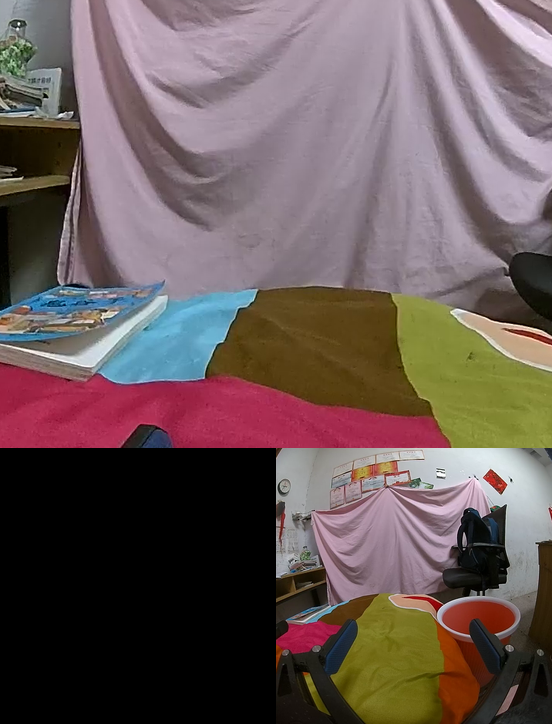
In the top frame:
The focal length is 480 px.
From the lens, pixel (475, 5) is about 1.105 m away.
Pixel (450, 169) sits 1.178 m from the camera.
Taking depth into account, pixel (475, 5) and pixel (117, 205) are 1.062 m apart.
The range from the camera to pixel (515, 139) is 1.154 m.
